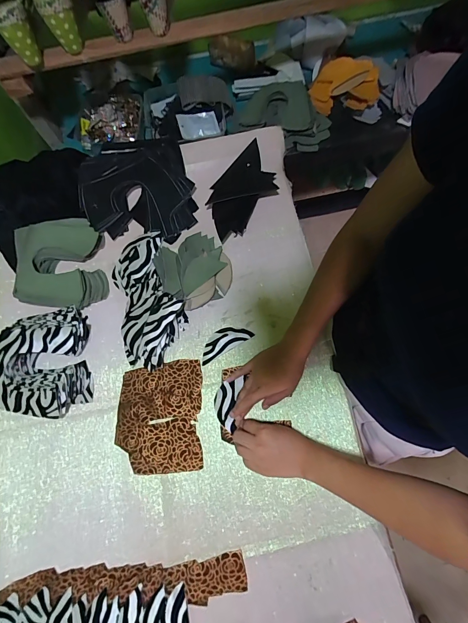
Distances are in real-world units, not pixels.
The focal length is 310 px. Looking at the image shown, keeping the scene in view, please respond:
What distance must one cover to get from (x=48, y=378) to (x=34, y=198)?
34.6cm

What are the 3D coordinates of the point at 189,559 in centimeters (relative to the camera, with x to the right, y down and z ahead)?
(-6.6, 37.1, 46.8)

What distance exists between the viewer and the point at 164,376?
544mm

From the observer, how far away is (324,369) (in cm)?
53.9

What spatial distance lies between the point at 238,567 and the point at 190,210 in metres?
0.614

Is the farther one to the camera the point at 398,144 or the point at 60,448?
the point at 398,144

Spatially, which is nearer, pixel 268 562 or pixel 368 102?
pixel 268 562

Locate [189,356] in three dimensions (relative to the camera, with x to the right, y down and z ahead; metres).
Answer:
(-0.079, 0.079, 0.557)

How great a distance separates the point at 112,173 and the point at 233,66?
0.571 meters

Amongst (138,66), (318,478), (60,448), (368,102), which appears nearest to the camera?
(318,478)

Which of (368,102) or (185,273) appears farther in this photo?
(368,102)

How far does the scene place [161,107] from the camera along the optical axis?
0.827 meters

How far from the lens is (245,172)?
648 millimetres

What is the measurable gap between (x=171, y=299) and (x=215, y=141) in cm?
38.4

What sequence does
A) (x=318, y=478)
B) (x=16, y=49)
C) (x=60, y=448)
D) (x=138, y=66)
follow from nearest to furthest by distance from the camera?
(x=318, y=478) → (x=60, y=448) → (x=16, y=49) → (x=138, y=66)

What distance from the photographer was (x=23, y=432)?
1.739 feet

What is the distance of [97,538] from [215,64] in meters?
1.169

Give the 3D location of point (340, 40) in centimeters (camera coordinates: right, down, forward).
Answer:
(29.4, -75.0, 86.5)

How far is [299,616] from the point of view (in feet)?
1.464

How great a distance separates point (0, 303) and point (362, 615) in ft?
2.616

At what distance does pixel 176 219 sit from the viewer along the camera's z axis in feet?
2.045

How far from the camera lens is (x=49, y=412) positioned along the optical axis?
50.6cm

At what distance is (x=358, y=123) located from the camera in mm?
828
